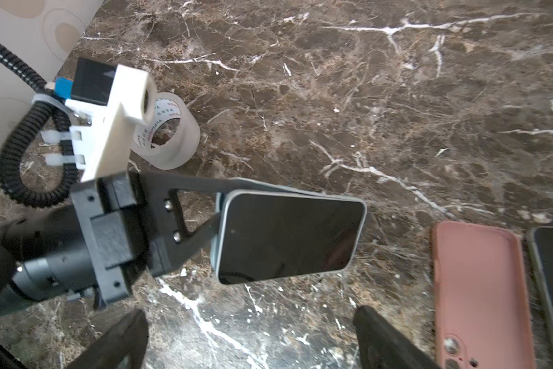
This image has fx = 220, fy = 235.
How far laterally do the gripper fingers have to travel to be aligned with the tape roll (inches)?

left: 4.6 inches

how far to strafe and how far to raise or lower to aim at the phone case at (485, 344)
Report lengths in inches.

right: 8.8 inches, down: 5.0 inches

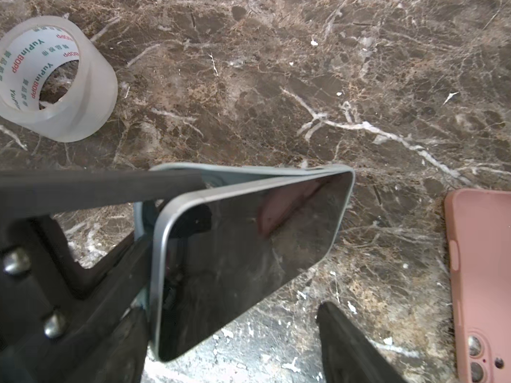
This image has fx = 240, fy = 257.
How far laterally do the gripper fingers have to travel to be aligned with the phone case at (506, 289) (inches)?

right: 8.6 inches

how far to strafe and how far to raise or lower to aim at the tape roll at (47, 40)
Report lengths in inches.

left: 7.1 inches, up: 3.7 inches

